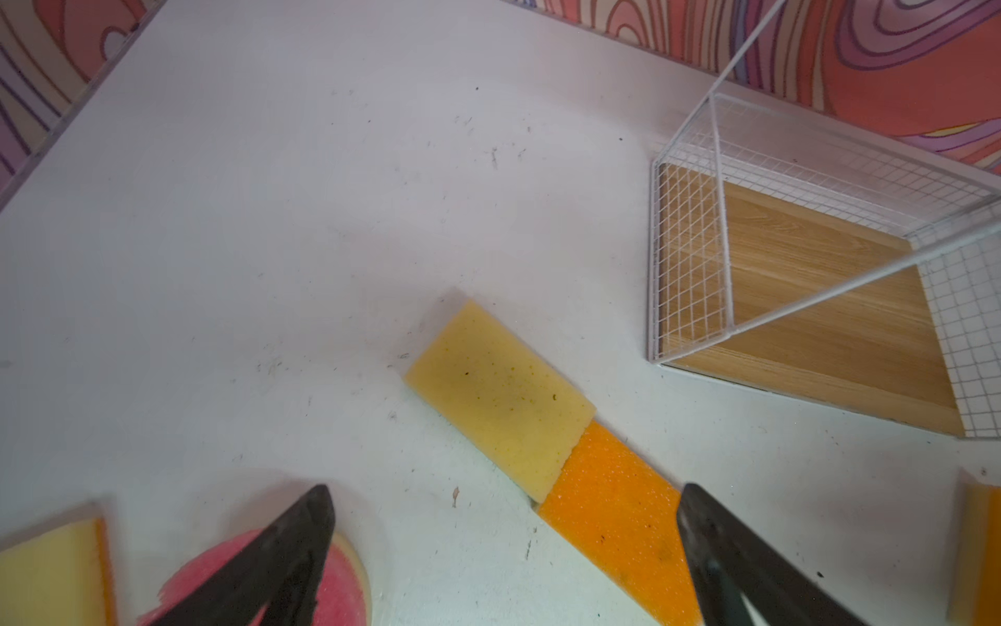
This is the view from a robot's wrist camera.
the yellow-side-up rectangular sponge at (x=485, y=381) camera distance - 23.2 centimetres
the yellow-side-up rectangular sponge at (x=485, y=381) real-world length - 11.3 centimetres
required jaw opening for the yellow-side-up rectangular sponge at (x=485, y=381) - 6.9 centimetres
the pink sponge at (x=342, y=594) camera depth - 16.9 centimetres
